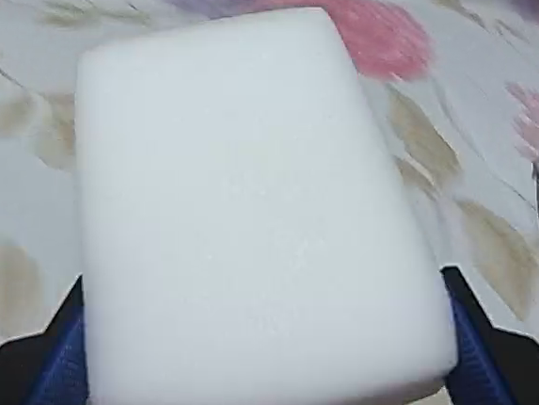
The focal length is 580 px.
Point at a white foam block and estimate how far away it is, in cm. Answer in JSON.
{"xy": [265, 296], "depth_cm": 10.4}
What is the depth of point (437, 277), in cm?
10.7
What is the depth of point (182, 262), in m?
0.107
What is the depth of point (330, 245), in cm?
11.1
